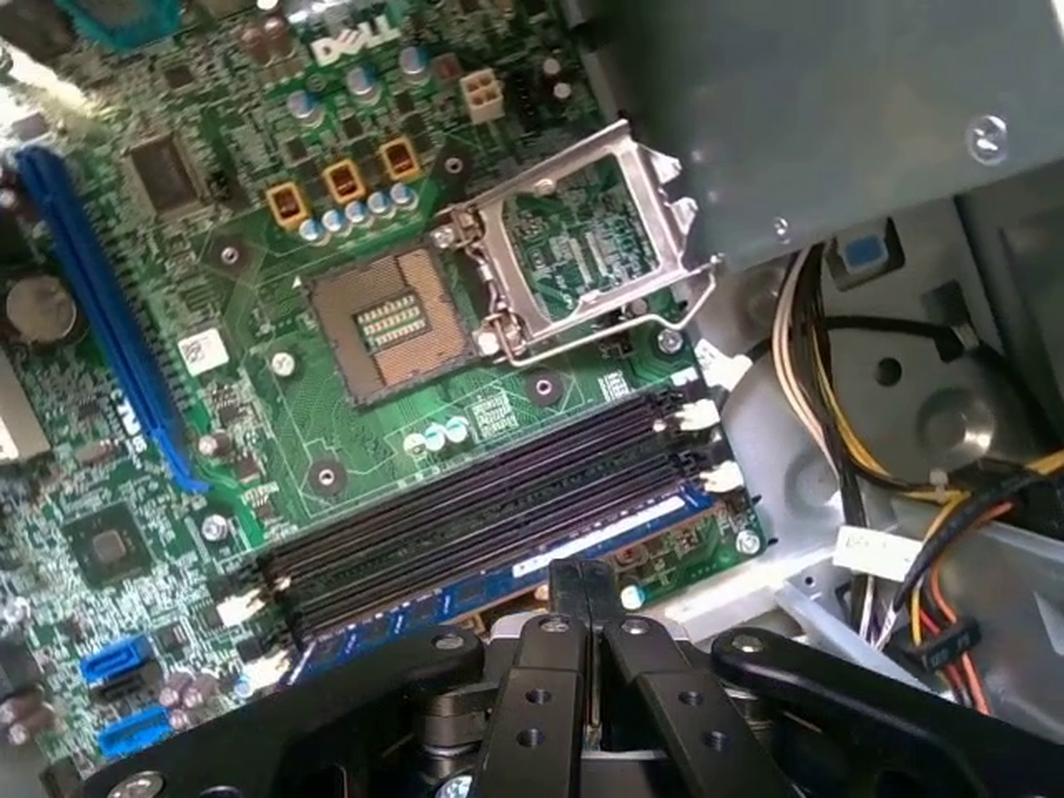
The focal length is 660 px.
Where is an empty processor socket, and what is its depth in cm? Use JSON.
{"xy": [386, 325], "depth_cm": 20.6}
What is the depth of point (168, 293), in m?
0.202
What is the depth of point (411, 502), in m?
0.206
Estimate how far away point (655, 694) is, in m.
0.093
